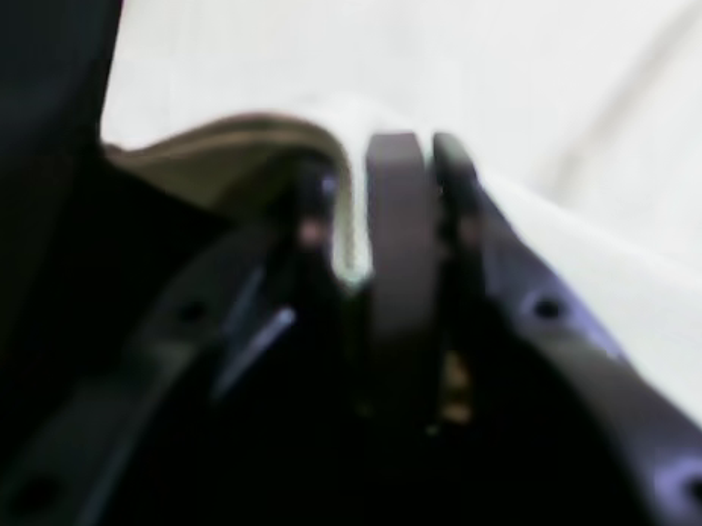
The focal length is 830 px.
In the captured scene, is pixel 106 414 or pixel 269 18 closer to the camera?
pixel 106 414

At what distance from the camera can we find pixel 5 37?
0.724 ft

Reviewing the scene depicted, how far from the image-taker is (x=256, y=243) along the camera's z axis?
0.101 m

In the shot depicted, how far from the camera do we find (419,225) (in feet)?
0.343

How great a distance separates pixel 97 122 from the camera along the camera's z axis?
21.9 centimetres

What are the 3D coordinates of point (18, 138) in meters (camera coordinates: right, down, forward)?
(-0.085, -0.032, 0.214)

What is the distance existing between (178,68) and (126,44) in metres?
0.015

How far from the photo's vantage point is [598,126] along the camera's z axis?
9.84 inches

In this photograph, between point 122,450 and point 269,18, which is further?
point 269,18

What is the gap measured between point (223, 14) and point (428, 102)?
0.209 ft

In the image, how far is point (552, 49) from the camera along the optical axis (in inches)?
10.04

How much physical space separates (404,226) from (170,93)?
0.446ft

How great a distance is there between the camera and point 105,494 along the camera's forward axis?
0.066 meters

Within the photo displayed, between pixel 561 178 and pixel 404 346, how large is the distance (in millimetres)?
155

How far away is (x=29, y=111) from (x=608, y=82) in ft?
0.561

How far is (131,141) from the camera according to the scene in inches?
8.49

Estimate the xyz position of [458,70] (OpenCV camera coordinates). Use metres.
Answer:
(0.033, -0.058, 0.245)

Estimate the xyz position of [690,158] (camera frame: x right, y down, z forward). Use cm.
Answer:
(10.7, -3.3, 25.5)

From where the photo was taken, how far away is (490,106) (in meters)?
0.243

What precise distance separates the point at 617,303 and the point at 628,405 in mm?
148
